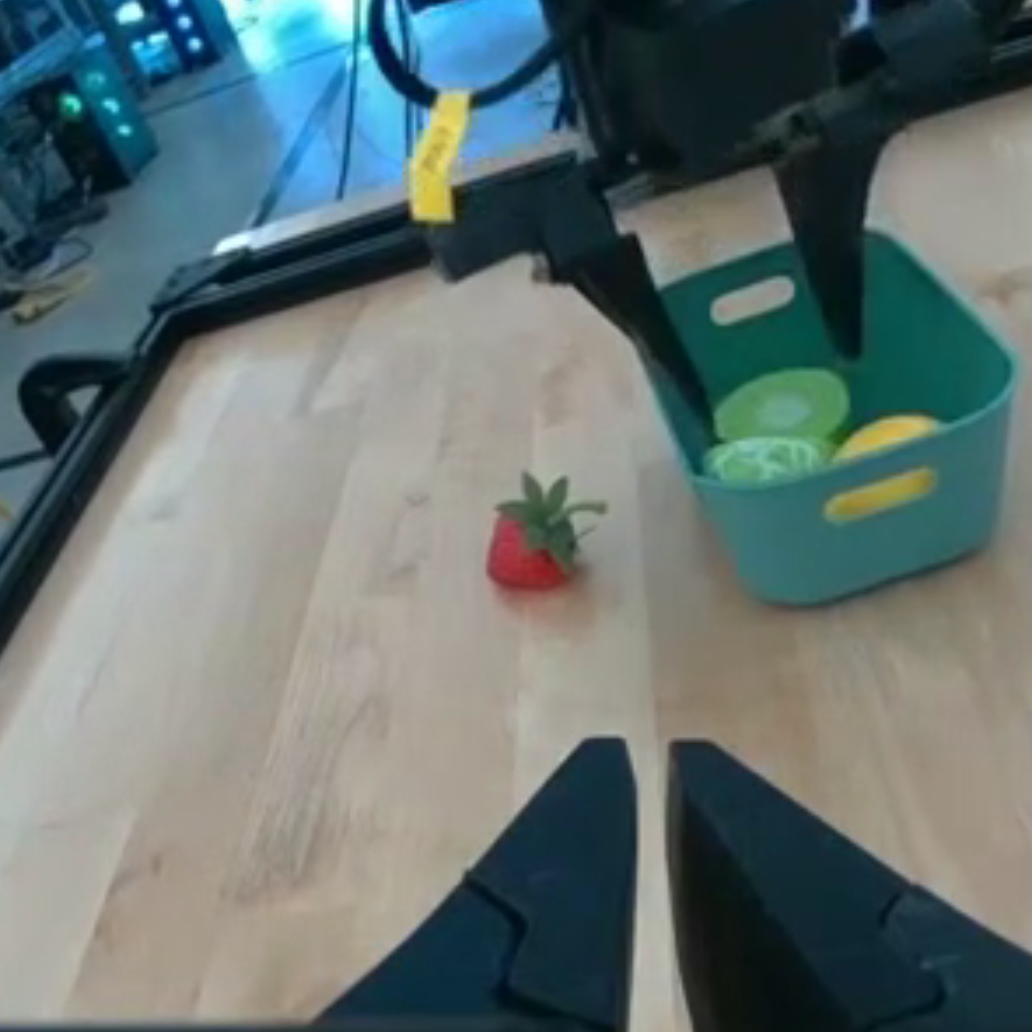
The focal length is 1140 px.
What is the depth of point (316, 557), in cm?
49.0
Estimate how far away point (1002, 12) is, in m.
0.608
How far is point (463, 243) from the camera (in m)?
0.334
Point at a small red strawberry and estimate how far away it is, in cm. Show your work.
Pixel: (536, 540)
Edge pixels: (510, 585), (566, 479)
Apparent span = √((566 − 510)² + (585 − 479)²) = 120 px
True span ≈ 4.3 cm
Depth = focal length × true span / apparent span = 1140 × 4.3 / 120 = 40.9 cm
